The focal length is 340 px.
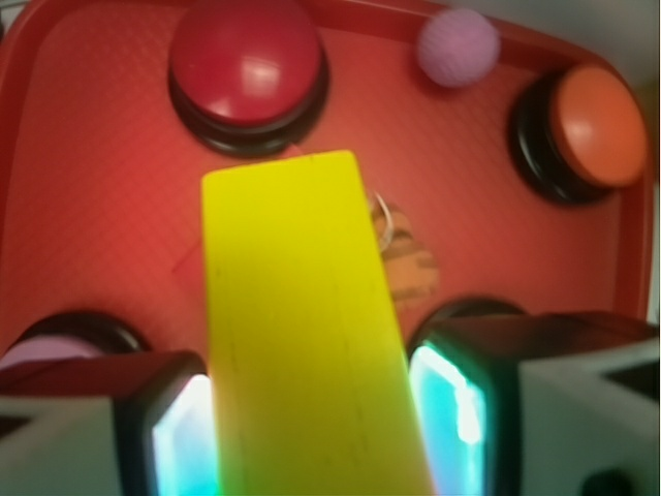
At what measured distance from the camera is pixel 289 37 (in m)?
0.152

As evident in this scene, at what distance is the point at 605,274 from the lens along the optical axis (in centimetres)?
20.6

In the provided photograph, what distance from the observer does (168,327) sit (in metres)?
0.183

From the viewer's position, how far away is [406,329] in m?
0.193

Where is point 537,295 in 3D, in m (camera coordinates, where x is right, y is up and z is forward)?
(0.136, -0.026, 0.201)

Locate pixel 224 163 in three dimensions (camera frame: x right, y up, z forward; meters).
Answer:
(-0.049, 0.049, 0.185)

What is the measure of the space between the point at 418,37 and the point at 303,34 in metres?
0.068

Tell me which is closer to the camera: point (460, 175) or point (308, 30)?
point (308, 30)

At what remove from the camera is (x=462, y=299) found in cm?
19.4

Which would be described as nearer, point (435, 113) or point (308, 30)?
point (308, 30)

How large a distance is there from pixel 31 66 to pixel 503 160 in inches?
11.10

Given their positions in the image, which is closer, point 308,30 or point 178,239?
point 308,30

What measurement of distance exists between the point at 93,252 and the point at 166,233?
4.2 centimetres

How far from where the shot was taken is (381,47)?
0.633 ft

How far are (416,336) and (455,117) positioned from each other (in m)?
0.130

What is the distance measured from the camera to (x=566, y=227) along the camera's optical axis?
0.666 feet

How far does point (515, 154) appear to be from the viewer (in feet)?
0.644

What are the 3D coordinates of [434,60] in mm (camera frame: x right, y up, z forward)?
(63, 101, 174)

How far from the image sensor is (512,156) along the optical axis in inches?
7.85

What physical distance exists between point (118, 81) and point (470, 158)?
20.5 centimetres

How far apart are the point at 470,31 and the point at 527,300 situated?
0.154 meters
